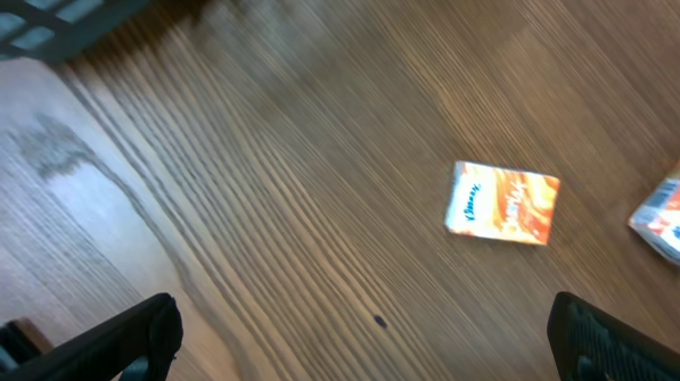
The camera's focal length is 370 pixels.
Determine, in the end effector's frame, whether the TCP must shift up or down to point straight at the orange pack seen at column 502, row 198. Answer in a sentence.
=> In the end effector's frame, pointing straight at the orange pack seen at column 502, row 198 requires the gripper to move down.
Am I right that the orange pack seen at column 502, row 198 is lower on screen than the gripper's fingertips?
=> No.
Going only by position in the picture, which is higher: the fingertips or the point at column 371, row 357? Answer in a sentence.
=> In the picture, the fingertips appear higher than the point at column 371, row 357.
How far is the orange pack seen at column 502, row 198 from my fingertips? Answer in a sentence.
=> The separation between the fingertips and the orange pack seen at column 502, row 198 measures 197 mm.
